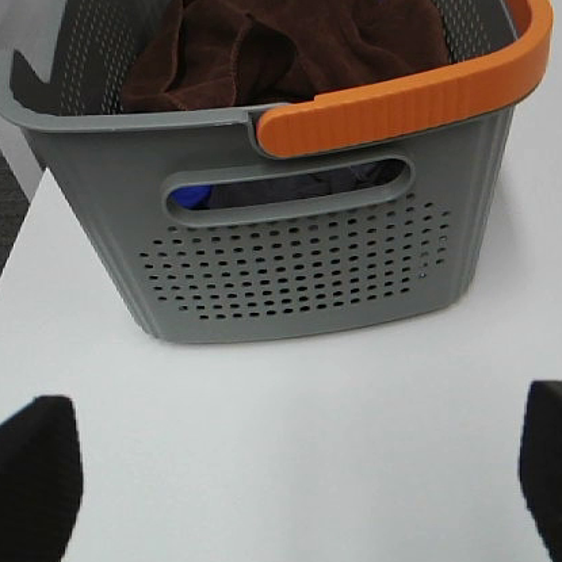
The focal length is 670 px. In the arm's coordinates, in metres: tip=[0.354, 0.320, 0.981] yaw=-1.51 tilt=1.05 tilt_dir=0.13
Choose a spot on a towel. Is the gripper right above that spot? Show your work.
Towel: at (285, 39)
Where the gripper would land: below the picture
Gap right in the picture ~ -0.020 m
Gap up in the picture ~ 0.360 m
Picture right, in the arm's axes = (cos(yaw), sin(yaw)) = (cos(-1.51), sin(-1.51)) = (0.061, -0.998)
Picture up, in the arm's axes = (-sin(yaw), cos(yaw)) = (0.998, 0.061)
Move = gap right * picture right + gap up * picture up = -0.020 * (0.061, -0.998) + 0.360 * (0.998, 0.061) = (0.358, 0.042) m
New position = tip + move = (0.354, 0.320) + (0.358, 0.042) = (0.712, 0.362) m
Length of the move = sqrt(0.358**2 + 0.042**2) = 0.360 m
Lined up (within 0.02 m)? 0.360 >= 0.02, so no
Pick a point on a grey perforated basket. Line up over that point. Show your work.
Grey perforated basket: at (310, 255)
Where the gripper would land: below the picture
Gap right in the picture ~ -0.006 m
Gap up in the picture ~ 0.179 m
Picture right, in the arm's axes = (cos(yaw), sin(yaw)) = (cos(-1.51), sin(-1.51)) = (0.061, -0.998)
Picture up, in the arm's axes = (-sin(yaw), cos(yaw)) = (0.998, 0.061)
Move = gap right * picture right + gap up * picture up = -0.006 * (0.061, -0.998) + 0.179 * (0.998, 0.061) = (0.178, 0.017) m
New position = tip + move = (0.354, 0.320) + (0.178, 0.017) = (0.532, 0.337) m
Length of the move = sqrt(0.178**2 + 0.017**2) = 0.179 m
Already lined up (within 0.02 m)? 0.179 >= 0.02, so no
